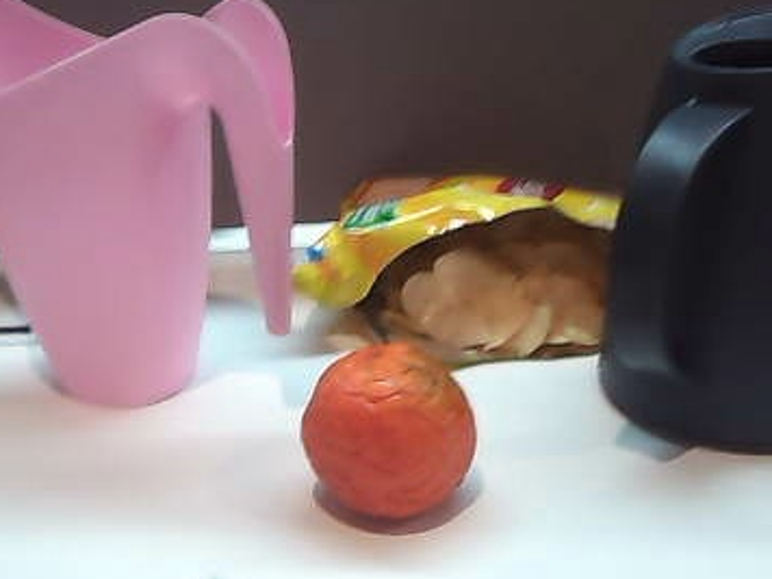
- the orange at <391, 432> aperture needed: 7.2 centimetres
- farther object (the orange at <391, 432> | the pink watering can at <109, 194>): the pink watering can
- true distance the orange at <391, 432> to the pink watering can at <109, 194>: 18.4 centimetres
